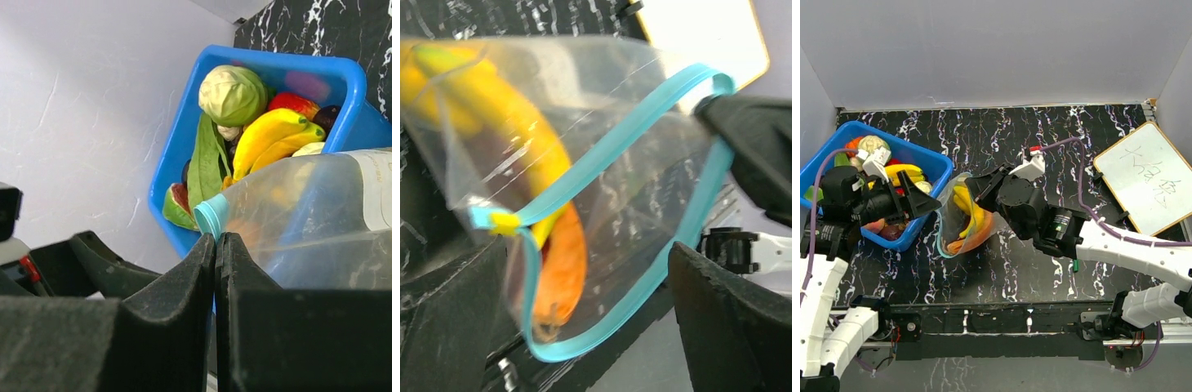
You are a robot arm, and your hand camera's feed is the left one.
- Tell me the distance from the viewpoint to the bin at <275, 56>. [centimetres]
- 41.9 cm
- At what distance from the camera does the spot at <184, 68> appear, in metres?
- 0.756 m
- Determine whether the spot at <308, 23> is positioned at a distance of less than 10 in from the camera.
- No
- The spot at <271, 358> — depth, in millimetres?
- 30 mm
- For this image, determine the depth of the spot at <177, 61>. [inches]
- 29.5 in
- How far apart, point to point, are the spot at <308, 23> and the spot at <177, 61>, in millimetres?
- 285 mm
